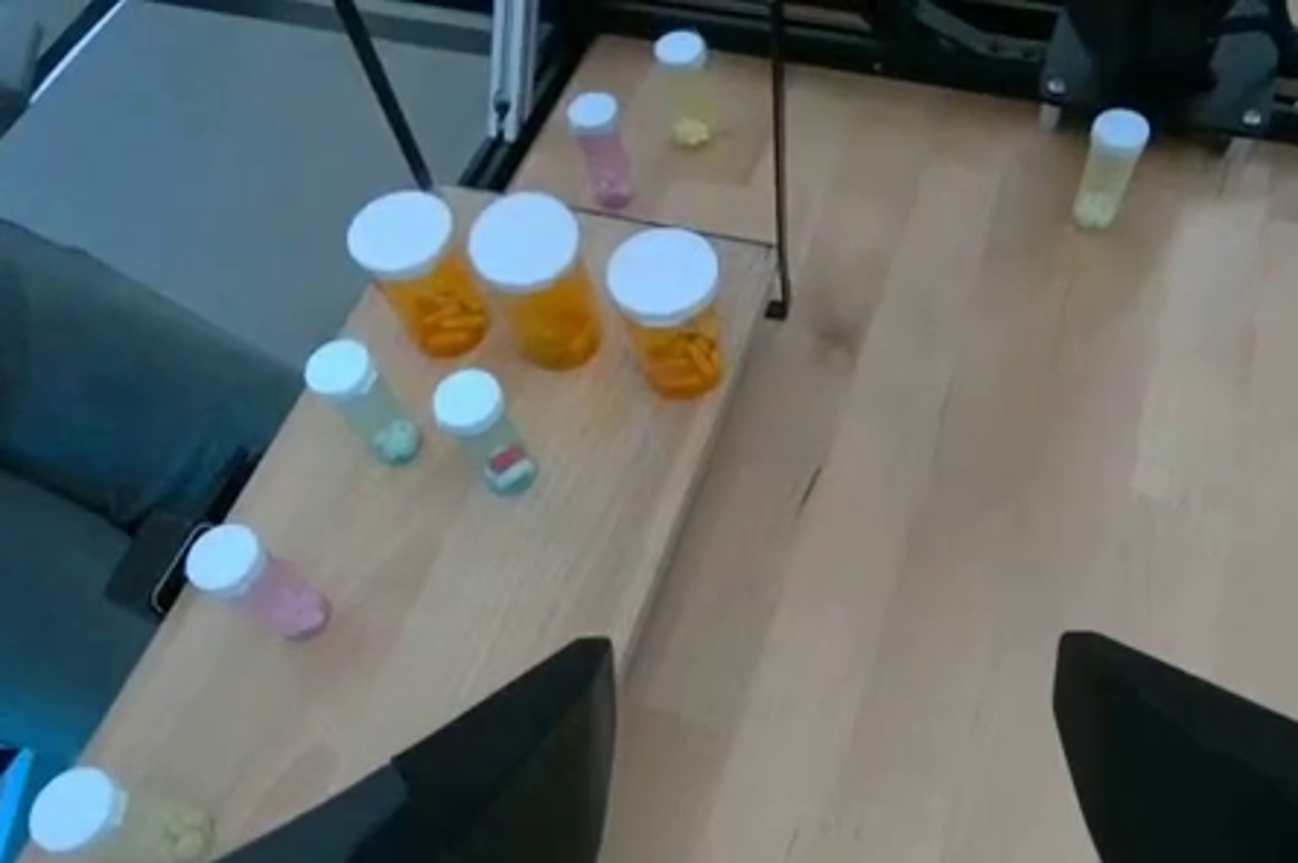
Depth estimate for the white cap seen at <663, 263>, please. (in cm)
Looks like 38.3 centimetres.

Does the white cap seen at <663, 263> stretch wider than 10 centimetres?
nope

